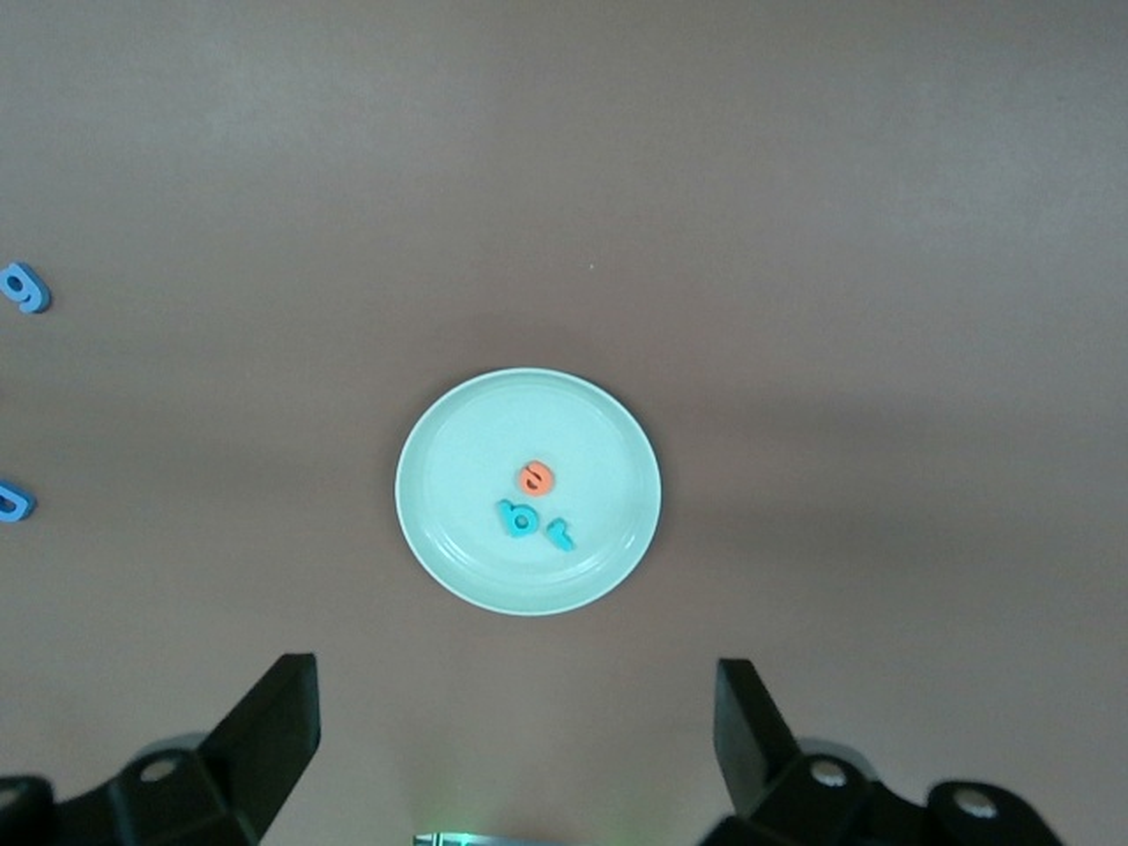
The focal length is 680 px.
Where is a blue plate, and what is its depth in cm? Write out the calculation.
Pixel: (515, 547)
Edge pixels: (397, 491), (660, 491)
Apparent size = 660 - 397 = 263 px
Physical size ~ 19.7 cm
Depth = focal length * physical size / apparent size = 680 * 19.7 / 263 = 50.9 cm
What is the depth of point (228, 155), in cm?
46.8
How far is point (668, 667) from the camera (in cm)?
58.1
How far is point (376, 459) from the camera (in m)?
0.531
